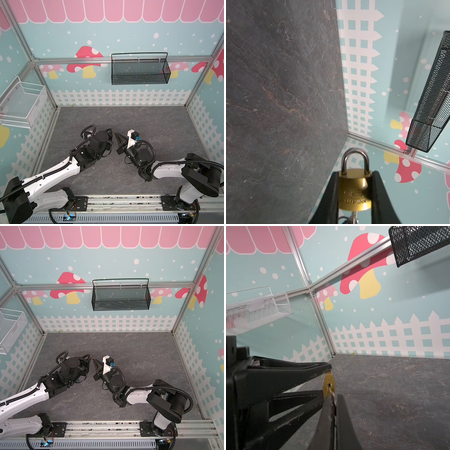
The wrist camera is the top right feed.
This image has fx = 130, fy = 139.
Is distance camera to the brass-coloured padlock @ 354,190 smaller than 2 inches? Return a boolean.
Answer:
False
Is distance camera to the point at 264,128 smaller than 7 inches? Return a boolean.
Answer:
False
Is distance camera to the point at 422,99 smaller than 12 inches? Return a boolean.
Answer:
False
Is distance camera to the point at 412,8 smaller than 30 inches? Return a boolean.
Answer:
True
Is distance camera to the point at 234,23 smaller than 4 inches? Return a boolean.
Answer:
False
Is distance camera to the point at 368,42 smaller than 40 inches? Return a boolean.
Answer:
True
